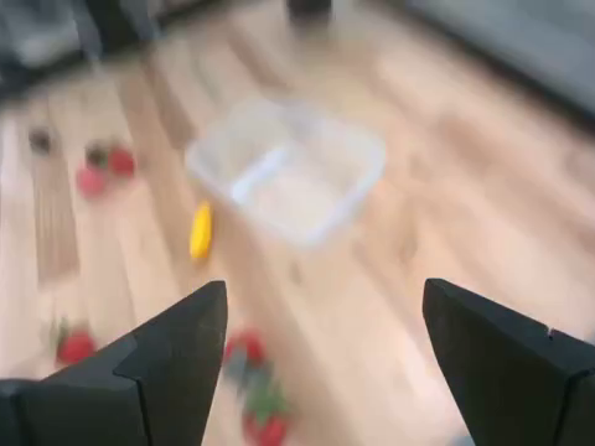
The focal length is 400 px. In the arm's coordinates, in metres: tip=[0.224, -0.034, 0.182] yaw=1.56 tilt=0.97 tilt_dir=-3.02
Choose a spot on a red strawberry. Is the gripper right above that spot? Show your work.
Red strawberry: pixel (76, 346)
Where the gripper would land: (357, 417)
Gap right in the picture ≈ -0.233 m
Gap up in the picture ≈ 0.060 m
Picture right, in the arm's axes = (cos(yaw), sin(yaw)) = (cos(1.56), sin(1.56)) = (0.011, 1.000)
Picture up, in the arm's axes = (-sin(yaw), cos(yaw)) = (-1.000, 0.011)
Move = gap right * picture right + gap up * picture up = -0.233 * (0.011, 1.000) + 0.060 * (-1.000, 0.011) = (-0.063, -0.232) m
Target = tip + move = (0.224, -0.034) + (-0.063, -0.232) = (0.161, -0.266) m
Distance to move = sqrt((-0.063)^2 + (-0.232)^2) = 0.240 m
Lined up (within 0.02 m)? 0.240 >= 0.02, so no
